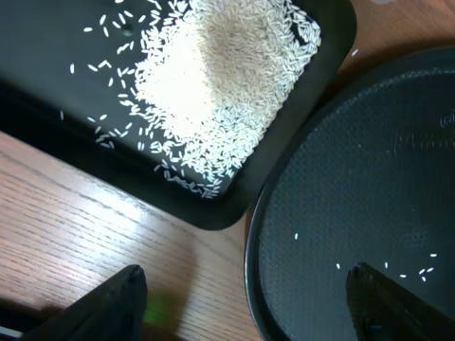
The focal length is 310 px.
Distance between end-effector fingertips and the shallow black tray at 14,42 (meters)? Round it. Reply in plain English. Straight-line range from the fingertips to the shallow black tray at 14,42: 0.23 meters.
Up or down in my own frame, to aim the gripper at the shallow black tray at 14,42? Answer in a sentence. For pointing at the shallow black tray at 14,42, the required vertical shift in the gripper's own frame is up.
